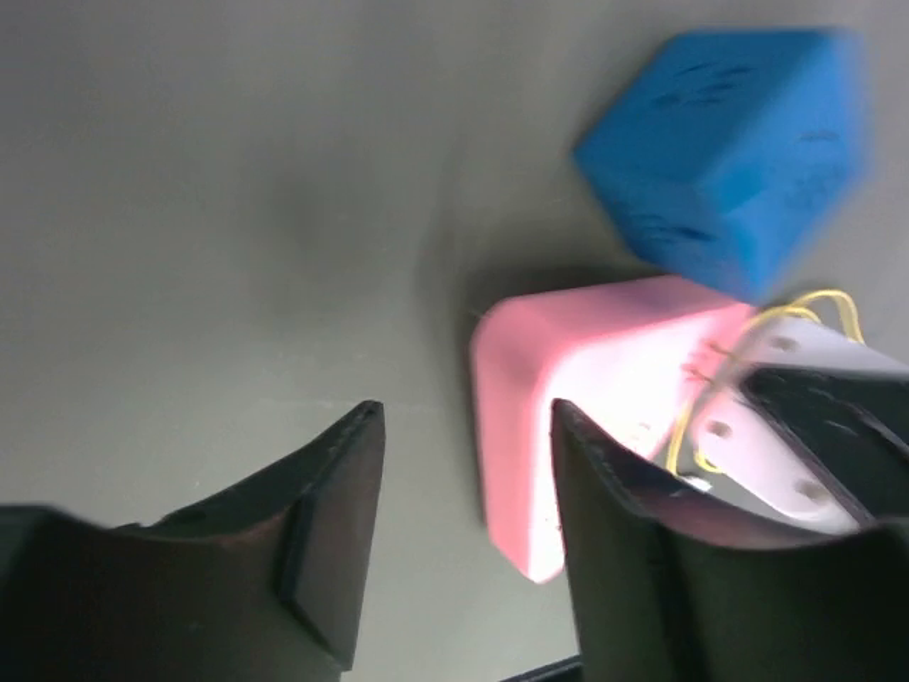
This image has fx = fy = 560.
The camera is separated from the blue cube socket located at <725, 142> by 0.149 m.
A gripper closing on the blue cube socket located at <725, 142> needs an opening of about 0.075 m.
